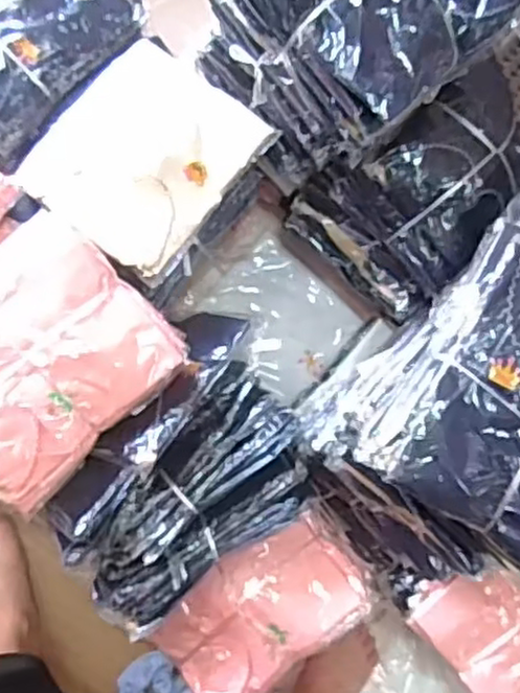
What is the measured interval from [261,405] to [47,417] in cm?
26.6

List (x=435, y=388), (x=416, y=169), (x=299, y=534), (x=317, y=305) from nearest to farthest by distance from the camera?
(x=435, y=388) → (x=416, y=169) → (x=299, y=534) → (x=317, y=305)

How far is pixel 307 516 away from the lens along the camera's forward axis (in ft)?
3.437

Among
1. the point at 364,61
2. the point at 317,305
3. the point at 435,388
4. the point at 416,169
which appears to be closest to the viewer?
the point at 435,388

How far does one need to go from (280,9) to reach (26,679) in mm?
786

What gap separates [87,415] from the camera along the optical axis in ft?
2.833

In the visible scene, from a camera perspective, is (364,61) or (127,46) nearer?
(364,61)

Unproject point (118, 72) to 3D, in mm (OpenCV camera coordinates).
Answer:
(-188, -364, 991)

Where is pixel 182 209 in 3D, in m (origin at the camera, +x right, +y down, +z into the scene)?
(-0.097, -0.172, 0.937)

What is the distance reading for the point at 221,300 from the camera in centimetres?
117.9

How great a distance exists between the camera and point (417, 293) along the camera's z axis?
1.008m

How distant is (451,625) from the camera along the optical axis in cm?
99.0

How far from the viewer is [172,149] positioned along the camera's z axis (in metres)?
0.945

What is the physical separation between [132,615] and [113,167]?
22.48 inches

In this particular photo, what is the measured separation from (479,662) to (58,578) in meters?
0.652

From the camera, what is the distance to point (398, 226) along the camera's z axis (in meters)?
0.954

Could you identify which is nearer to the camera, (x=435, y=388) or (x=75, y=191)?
(x=435, y=388)

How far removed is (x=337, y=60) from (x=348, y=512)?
1.939ft

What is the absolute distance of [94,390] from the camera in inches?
33.84

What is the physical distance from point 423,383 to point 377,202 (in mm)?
340

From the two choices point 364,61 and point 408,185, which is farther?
point 408,185

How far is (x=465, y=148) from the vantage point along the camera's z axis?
93.8cm

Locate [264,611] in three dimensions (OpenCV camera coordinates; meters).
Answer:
(0.006, 0.358, 0.997)
